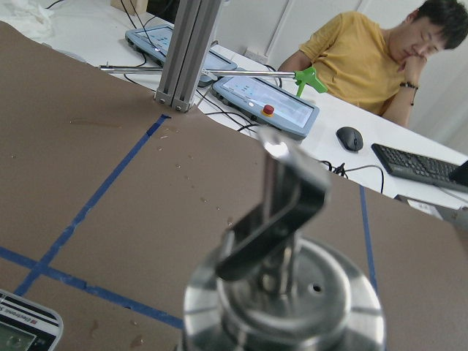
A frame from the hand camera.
Given a 30 mm finger opening, is the mouse near 349,137 narrow enough?
A: Yes
B: No
B

Picture the camera frozen in place: which way must the mouse near 349,137 move to reach the horizontal centre of the image?
A: right
B: left
B

From the mouse near 349,137, in which camera directions and by how much does the keyboard near 405,164 lie? Left/right, up/down, forward/back please.
A: right: 170 mm, down: 83 mm, forward: 7 mm
B: right: 170 mm, up: 83 mm, forward: 7 mm
C: left: 170 mm, down: 83 mm, forward: 7 mm
D: left: 170 mm, up: 83 mm, forward: 7 mm
A

